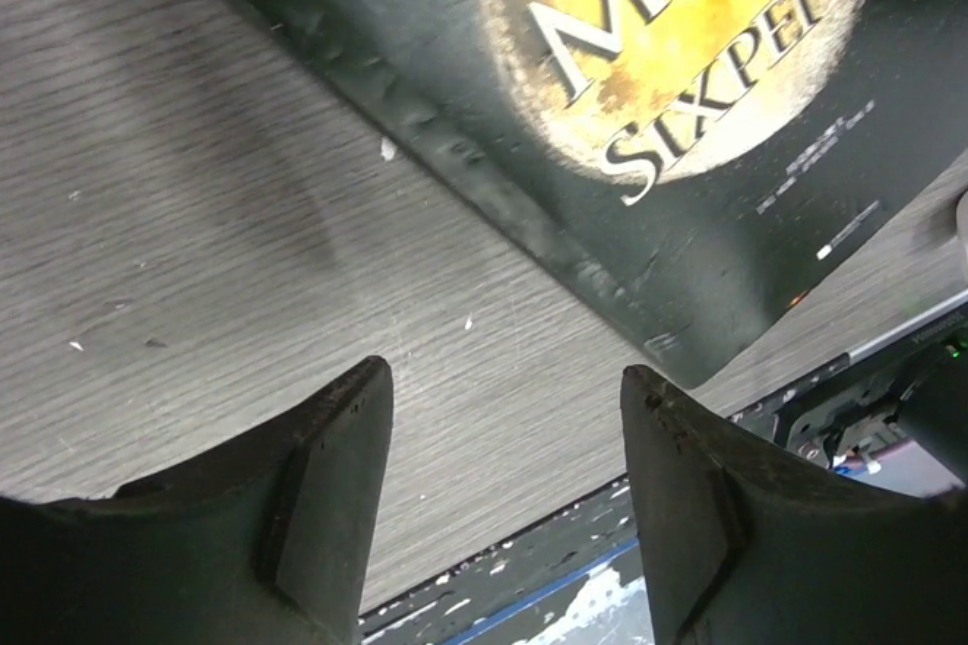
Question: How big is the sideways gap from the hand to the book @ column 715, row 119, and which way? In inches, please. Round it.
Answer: Right by 2 inches

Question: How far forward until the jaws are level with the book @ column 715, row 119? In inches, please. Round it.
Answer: 2 inches

